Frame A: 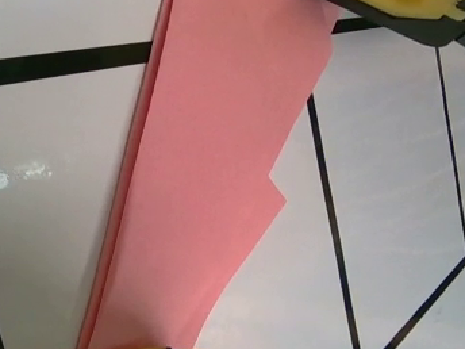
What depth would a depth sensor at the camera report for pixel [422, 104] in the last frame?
That's 20.6 cm.
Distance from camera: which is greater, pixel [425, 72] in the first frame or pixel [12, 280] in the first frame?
It would be pixel [425, 72] in the first frame.
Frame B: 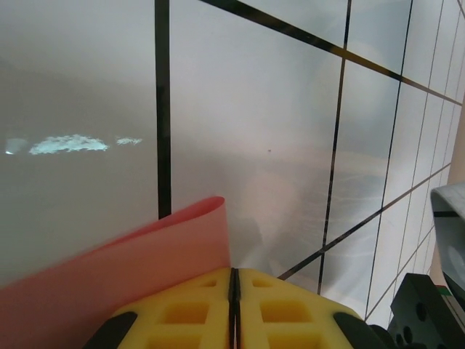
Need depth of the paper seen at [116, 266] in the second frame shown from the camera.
The depth is 6.6 cm.
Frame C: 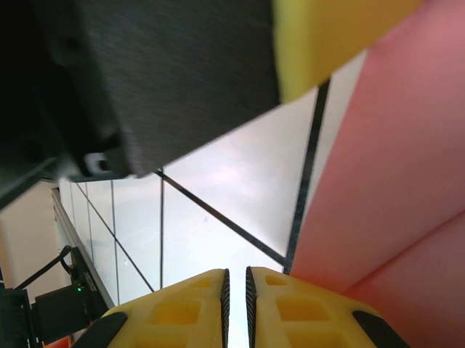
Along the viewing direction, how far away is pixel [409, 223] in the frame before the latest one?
Somewhere near 32.1 cm.
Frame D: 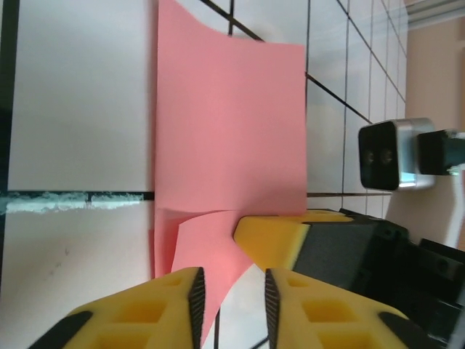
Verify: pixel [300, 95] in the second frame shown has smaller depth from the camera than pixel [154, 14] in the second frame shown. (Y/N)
N
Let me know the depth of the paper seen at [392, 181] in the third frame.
Around 7.1 cm.
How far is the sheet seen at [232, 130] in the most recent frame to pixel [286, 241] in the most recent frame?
About 6.7 cm.
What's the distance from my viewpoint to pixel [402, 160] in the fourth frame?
Around 15.9 cm.
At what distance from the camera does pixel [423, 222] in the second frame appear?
About 39.2 cm from the camera.
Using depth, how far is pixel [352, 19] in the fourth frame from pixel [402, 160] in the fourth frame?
They're about 25.0 cm apart.
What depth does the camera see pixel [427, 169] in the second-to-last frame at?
6.5 cm, roughly.
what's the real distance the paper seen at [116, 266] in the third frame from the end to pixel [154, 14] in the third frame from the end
Around 5.8 cm.
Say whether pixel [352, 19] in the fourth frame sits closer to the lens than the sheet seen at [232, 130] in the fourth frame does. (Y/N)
N
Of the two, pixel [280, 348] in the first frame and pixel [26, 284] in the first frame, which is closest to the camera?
Pixel [26, 284] in the first frame, I think.
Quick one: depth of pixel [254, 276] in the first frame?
Roughly 12.3 cm from the viewpoint.
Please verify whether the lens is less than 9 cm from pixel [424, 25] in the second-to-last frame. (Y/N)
Y
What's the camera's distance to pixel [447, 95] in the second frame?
Around 36.5 cm.
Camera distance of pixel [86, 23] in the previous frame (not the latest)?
4.3 cm.
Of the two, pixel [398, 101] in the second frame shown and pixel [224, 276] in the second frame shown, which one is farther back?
Pixel [398, 101] in the second frame shown is further.
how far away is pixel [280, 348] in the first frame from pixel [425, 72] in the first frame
I get 12.8 cm.
